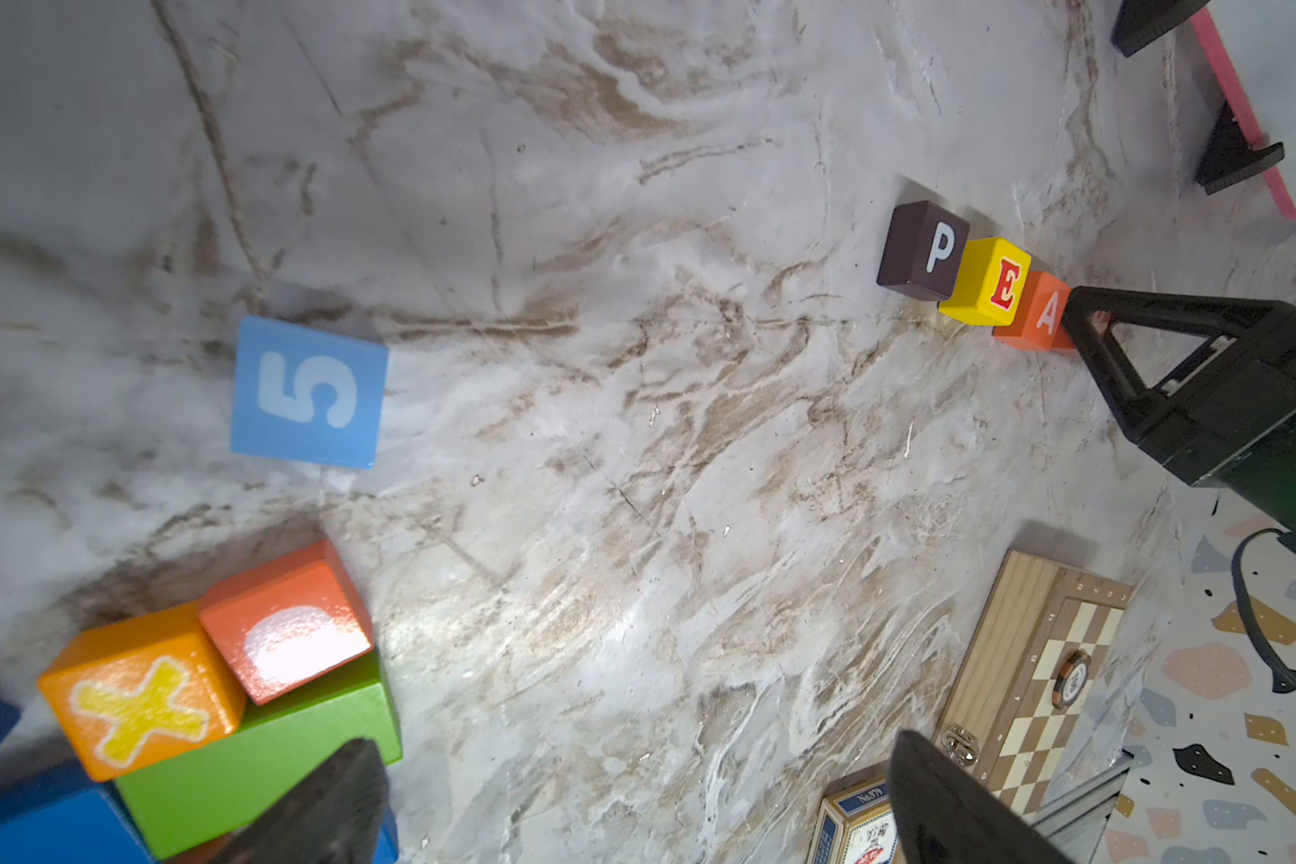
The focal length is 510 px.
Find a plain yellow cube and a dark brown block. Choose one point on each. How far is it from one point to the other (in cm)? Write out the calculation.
Plain yellow cube: pixel (984, 300), depth ~ 22.0 cm
Dark brown block: pixel (928, 232), depth ~ 20.0 cm
Offset in the image plane ~ 4.0 cm
Depth offset = 22.0 - 20.0 = 2.0 cm
Distance = sqrt(offset in the image plane**2 + depth offset**2) = sqrt(4.0**2 + 2.0**2) = 4.5 cm
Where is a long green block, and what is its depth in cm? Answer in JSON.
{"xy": [196, 796], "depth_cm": 12.9}
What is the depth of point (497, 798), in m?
0.191
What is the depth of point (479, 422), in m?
0.154
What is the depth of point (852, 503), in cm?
24.3
